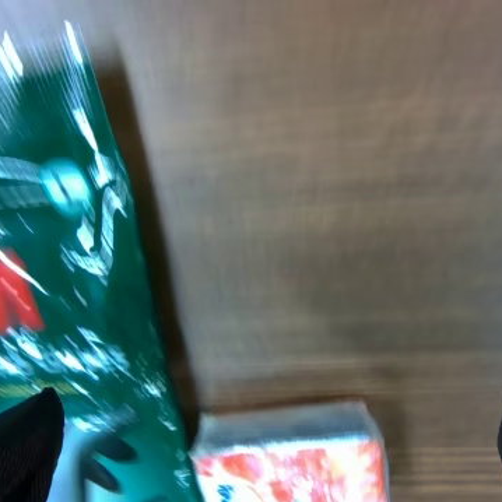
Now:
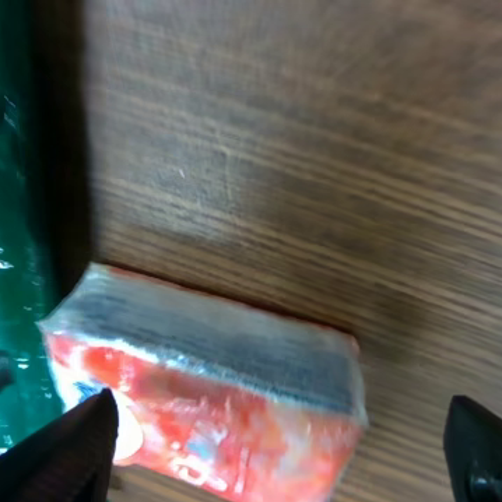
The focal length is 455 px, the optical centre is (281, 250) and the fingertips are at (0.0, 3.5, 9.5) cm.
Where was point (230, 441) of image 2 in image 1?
[315, 485]
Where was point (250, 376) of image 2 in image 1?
[312, 436]
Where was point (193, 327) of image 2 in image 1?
[272, 426]
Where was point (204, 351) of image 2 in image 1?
[283, 434]
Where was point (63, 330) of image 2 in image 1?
[204, 452]
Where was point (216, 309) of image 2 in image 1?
[280, 413]
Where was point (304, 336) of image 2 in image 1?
[332, 408]
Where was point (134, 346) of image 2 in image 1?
[246, 447]
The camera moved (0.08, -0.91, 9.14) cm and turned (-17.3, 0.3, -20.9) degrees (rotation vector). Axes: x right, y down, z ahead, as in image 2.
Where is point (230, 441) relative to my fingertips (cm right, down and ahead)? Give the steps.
Match in image 1: (315, 485)
Lens distortion: small
With the camera's turn undone = (315, 485) rotated by (17.3, -0.3, 20.9) degrees = (255, 330)
Parallax in y = 330 - 441 = -111 px
Pixels from centre = 330 - 250 = 80 px
Depth = (focal length * move down - pixels from centre * move ahead) / parallax = (455 * (-0.91) - 80 * 9.14) / (-111) = (-414.05 - 731.2) / (-111) = -1145.25 / (-111) = 10.3 cm
Right of the camera = (x - centre x) * depth / focal length = (230 - 281) * 10.3 / 455 = -1.2 cm
Down from the camera = (y - centre y) * depth / focal length = (441 - 250) * 10.3 / 455 = 4.3 cm
Offset = (right, down, depth) - fingertips = (-1.2, 4.3, 10.3) - (0.0, 3.5, 9.5) = (-1.2, 0.8, 0.8) cm
Between the fingers? maybe
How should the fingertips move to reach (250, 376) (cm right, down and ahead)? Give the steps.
Match in image 1: (312, 436)
Lens distortion: small
With the camera's turn undone = (312, 436) rotated by (17.3, -0.3, 20.9) degrees = (268, 291)
Parallax in y = 291 - 376 = -85 px
Pixels from centre = 291 - 250 = 41 px
Depth = (focal length * move down - pixels from centre * move ahead) / parallax = (455 * (-0.91) - 41 * 9.14) / (-85) = (-414.05 - 374.74) / (-85) = -788.79 / (-85) = 9.3 cm
Right of the camera = (x - centre x) * depth / focal length = (250 - 281) * 9.3 / 455 = -0.6 cm
Down from the camera = (y - centre y) * depth / focal length = (376 - 250) * 9.3 / 455 = 2.6 cm
Offset = (right, down, depth) - fingertips = (-0.6, 2.6, 9.3) - (0.0, 3.5, 9.5) = (-0.6, -0.9, -0.2) cm
Between the fingers? yes
